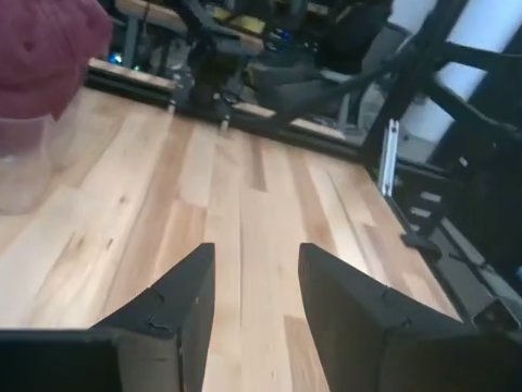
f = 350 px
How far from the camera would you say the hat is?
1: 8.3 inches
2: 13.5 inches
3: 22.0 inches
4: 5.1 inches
2
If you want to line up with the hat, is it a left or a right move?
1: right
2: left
2
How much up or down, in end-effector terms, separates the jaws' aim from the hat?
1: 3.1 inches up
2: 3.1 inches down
1
